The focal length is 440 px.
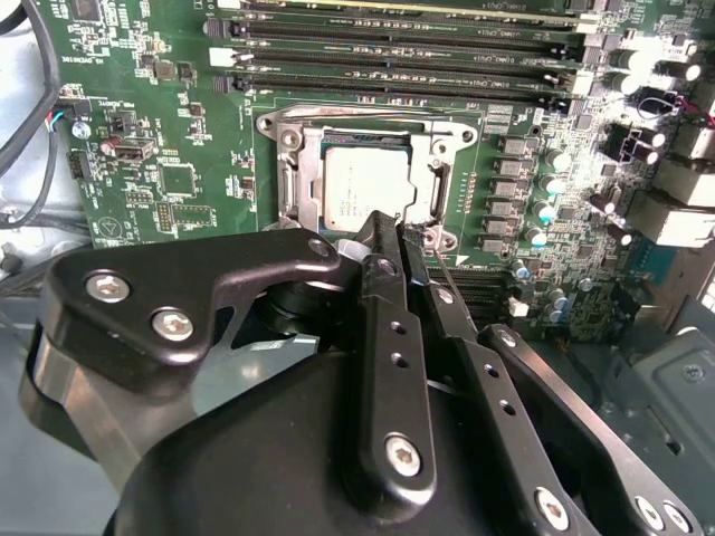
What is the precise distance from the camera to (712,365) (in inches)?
7.38

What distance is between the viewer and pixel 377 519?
2.40 inches

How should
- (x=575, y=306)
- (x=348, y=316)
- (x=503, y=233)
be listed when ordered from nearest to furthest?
(x=348, y=316), (x=503, y=233), (x=575, y=306)

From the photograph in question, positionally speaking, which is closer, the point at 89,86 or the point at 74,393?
the point at 74,393

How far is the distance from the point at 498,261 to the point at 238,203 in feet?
0.464

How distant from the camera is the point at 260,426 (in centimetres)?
6.8

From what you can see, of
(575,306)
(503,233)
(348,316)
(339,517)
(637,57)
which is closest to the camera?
(339,517)

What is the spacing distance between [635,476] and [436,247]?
0.510 ft

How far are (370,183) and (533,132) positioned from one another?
0.080m

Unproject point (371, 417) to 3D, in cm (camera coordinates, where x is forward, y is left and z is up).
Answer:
(6.8, -0.2, -2.3)

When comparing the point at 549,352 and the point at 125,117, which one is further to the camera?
the point at 549,352

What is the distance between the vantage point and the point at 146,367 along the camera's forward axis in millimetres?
67

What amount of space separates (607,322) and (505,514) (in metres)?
0.233

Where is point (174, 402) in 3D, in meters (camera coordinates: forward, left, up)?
(0.070, 0.029, -0.022)

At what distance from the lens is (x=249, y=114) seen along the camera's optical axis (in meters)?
0.203

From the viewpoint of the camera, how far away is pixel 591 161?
21.4 centimetres

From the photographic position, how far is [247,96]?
199 mm

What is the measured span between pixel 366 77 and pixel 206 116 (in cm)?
7.6

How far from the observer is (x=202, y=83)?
0.196 meters

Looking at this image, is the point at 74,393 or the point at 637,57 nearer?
the point at 74,393

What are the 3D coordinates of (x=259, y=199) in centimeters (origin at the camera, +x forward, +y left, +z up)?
(22.3, 4.9, 3.3)

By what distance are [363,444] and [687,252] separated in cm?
22.5

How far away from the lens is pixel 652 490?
8.1 cm
